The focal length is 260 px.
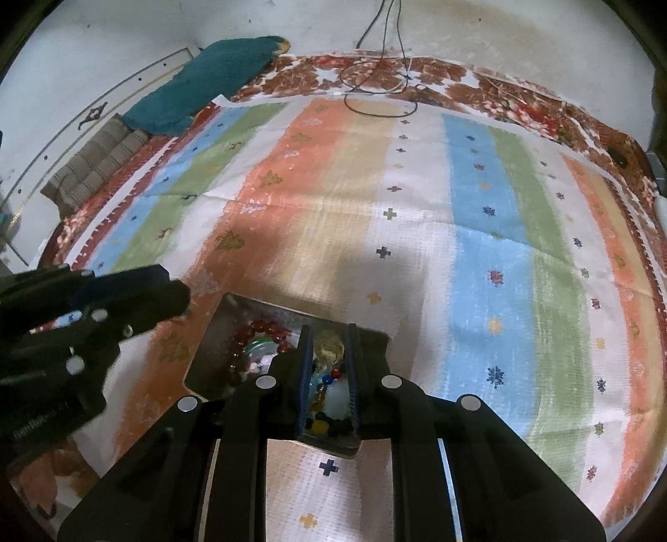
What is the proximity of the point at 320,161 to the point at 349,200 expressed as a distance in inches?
4.38

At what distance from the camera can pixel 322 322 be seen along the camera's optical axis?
0.616 ft

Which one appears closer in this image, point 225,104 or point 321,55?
point 225,104

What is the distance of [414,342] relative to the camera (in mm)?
227

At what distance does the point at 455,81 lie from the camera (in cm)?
55.2

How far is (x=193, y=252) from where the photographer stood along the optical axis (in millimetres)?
306

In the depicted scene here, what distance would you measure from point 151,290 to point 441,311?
24.2 centimetres

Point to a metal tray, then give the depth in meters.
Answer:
(208, 350), 0.187 meters

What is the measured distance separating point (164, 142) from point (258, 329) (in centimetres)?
66.2

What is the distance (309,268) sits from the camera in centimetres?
28.6

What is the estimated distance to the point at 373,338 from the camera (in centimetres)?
17.6

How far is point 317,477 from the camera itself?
0.546 feet

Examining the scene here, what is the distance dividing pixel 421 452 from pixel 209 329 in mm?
185

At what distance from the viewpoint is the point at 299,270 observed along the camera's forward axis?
0.937 feet

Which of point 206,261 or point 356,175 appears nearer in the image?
point 206,261

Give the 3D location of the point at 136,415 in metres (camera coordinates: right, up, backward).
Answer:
(-0.217, -0.157, -0.187)

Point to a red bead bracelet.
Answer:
[244, 348]

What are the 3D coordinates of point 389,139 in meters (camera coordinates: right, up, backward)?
(0.104, 0.244, -0.415)

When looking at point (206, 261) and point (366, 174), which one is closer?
point (206, 261)
